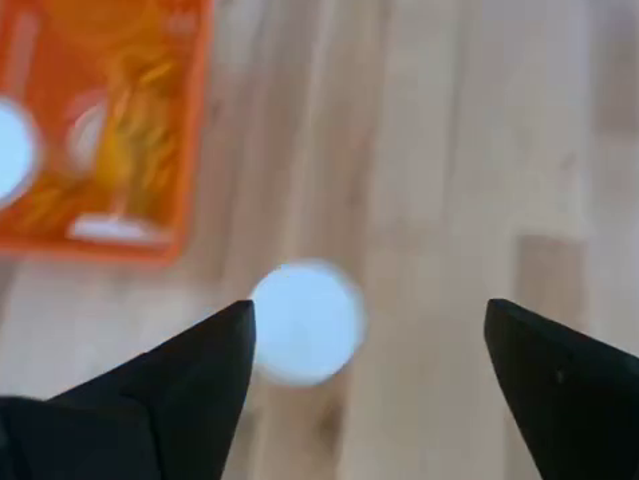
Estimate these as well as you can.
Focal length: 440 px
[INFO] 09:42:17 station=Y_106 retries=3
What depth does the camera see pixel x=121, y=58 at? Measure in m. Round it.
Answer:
0.24
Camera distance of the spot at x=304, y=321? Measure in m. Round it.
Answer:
0.16
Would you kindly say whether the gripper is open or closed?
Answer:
The gripper is open.
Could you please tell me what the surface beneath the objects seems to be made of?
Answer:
It seems to be made of wood.
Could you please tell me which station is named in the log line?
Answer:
The station named in the log line is Y_106.
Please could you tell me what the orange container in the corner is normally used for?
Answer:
Holding or carrying small items
